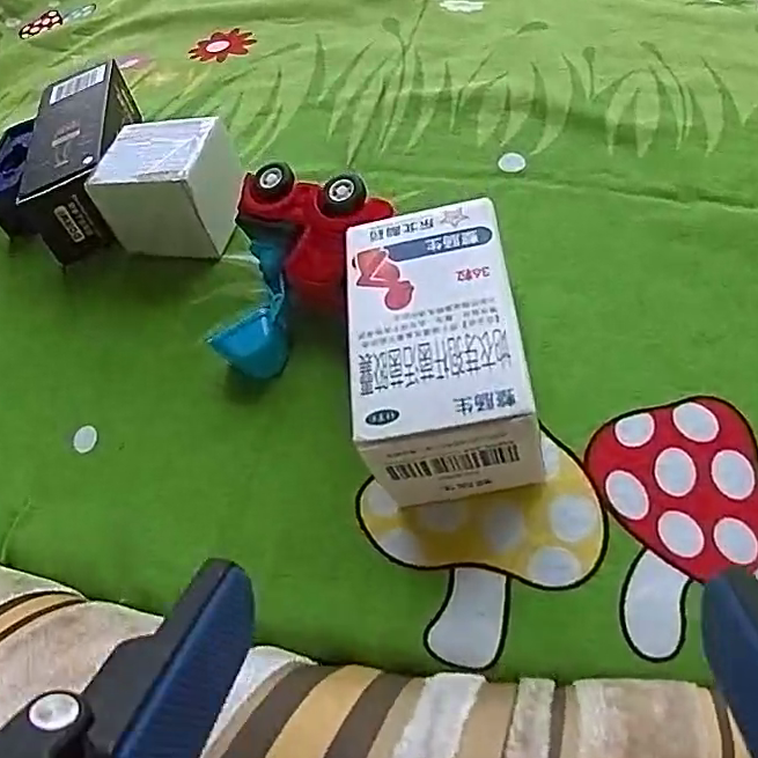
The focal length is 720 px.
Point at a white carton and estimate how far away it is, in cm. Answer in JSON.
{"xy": [446, 422], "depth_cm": 15.5}
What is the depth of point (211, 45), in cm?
33.0
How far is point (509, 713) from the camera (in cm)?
13.2
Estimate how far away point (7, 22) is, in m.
0.387
